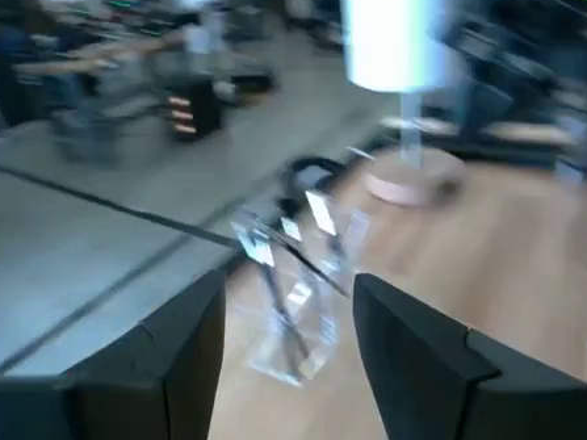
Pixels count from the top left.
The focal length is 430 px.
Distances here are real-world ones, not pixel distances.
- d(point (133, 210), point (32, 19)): 6.1 ft
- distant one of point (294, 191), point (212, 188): Point (212, 188)
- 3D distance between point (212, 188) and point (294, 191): 7.2 ft
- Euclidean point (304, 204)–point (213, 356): 1.9 ft
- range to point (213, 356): 0.3 ft
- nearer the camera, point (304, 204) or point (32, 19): Point (304, 204)
